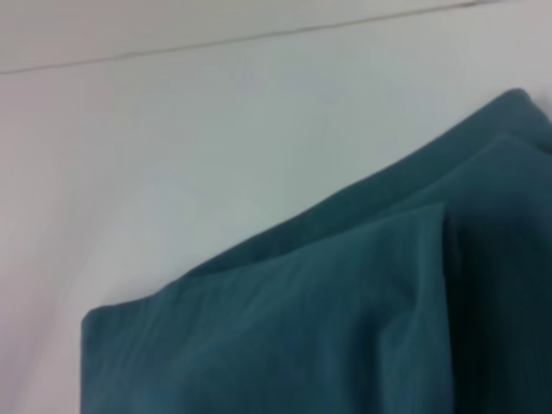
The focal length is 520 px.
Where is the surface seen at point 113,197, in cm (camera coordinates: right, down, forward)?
(-13.0, -0.9, 40.6)

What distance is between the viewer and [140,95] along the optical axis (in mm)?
446

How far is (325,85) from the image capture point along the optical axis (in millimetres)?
348

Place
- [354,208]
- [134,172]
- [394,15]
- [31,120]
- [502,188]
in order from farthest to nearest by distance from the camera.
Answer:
[31,120] > [134,172] > [394,15] > [354,208] > [502,188]

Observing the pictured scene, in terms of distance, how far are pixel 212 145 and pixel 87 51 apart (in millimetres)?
228

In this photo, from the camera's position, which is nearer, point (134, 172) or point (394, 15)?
point (394, 15)

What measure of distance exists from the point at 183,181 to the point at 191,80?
3.73 inches

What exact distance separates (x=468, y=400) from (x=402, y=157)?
132mm

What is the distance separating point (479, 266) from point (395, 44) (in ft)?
0.520

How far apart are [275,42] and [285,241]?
0.539 ft

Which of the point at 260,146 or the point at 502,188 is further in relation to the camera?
the point at 260,146

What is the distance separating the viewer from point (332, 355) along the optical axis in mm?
260

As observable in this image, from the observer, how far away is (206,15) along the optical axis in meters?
0.448

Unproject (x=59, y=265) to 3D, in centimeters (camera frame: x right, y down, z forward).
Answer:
(-17.0, 4.3, 40.4)

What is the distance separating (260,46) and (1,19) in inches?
17.28

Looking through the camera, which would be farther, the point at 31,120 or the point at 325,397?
the point at 31,120

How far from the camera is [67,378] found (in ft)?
1.151

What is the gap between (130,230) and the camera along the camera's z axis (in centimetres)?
38.0

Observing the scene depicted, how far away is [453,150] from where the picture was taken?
0.283 meters

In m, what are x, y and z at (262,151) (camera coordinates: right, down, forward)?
(-0.012, -0.039, 0.351)

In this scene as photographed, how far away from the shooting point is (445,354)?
0.235 metres

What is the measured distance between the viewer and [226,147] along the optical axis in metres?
0.369

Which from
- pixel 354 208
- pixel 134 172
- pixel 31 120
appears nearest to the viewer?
pixel 354 208
